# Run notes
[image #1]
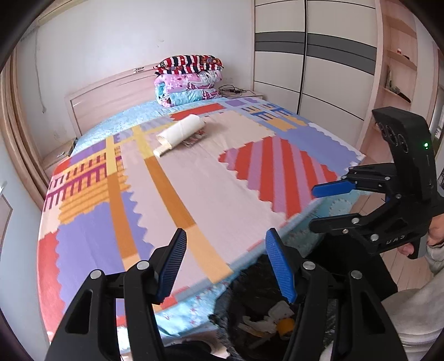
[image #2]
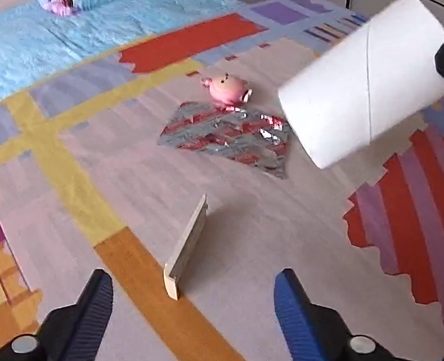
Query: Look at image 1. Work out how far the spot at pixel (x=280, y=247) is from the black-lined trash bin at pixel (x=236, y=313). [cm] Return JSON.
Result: {"answer_cm": 23.2}
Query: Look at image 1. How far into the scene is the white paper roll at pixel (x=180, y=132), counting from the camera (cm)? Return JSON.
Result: {"answer_cm": 33.8}
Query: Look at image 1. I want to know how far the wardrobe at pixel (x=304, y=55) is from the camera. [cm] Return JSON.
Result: {"answer_cm": 130.0}
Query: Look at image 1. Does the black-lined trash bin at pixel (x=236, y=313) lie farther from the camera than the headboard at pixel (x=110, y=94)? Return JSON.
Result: {"answer": false}
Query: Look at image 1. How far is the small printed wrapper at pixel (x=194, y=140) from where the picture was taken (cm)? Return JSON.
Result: {"answer_cm": 36.0}
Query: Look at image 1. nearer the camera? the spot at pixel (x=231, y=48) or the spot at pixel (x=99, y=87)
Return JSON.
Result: {"answer": "spot at pixel (x=99, y=87)"}
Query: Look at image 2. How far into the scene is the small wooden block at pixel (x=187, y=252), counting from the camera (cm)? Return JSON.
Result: {"answer_cm": 18.5}
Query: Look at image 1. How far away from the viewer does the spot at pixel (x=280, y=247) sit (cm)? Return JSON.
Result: {"answer_cm": 9.2}
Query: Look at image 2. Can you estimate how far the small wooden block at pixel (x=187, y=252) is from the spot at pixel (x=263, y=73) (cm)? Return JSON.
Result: {"answer_cm": 21.1}
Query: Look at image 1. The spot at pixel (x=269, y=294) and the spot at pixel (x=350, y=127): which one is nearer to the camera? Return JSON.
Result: {"answer": "spot at pixel (x=269, y=294)"}
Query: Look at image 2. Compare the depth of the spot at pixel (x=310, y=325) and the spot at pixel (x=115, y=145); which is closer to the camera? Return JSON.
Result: {"answer": "spot at pixel (x=310, y=325)"}
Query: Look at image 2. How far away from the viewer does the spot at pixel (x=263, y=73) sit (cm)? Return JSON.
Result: {"answer_cm": 32.7}
